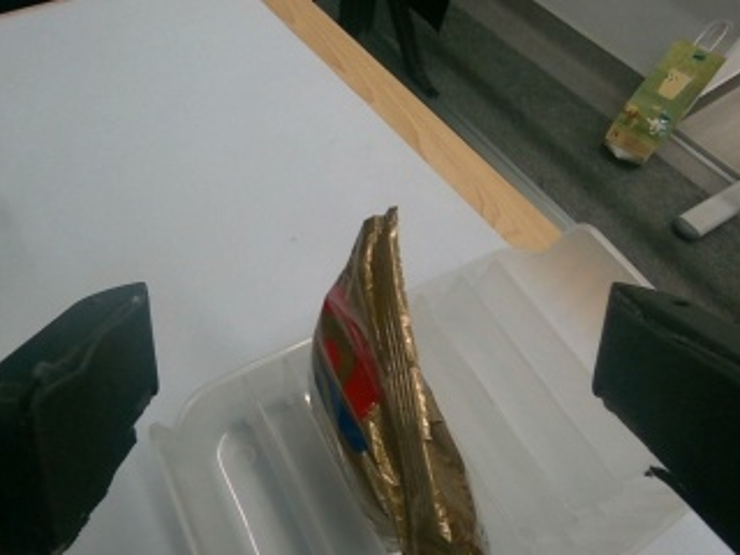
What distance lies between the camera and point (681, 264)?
4.001 ft

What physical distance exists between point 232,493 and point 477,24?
172.1 cm

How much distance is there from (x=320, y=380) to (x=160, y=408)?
0.521 feet

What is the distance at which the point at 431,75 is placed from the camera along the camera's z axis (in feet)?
4.878

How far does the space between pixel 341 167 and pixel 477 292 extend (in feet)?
0.480

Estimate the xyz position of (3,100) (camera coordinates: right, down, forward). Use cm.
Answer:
(-29.7, -14.4, 38.3)

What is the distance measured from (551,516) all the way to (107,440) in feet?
0.892

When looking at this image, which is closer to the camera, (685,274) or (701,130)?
(685,274)

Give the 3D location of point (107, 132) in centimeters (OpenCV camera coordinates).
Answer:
(-20.7, -11.4, 38.0)

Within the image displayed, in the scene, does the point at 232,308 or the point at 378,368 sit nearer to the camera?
the point at 378,368

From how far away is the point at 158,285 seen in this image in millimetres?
319

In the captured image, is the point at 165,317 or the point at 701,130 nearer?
the point at 165,317

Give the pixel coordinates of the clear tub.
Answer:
(546, 348)

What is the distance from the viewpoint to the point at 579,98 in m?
1.507

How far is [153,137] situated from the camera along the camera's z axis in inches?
15.12

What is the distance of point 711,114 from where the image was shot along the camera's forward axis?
4.942 feet

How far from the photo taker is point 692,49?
4.059ft

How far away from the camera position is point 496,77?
4.954 feet
